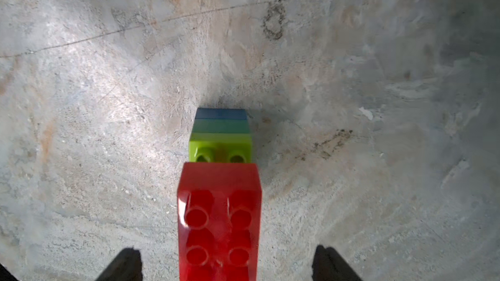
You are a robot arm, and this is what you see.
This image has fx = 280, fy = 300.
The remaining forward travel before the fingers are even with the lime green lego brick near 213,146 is 60 millimeters.
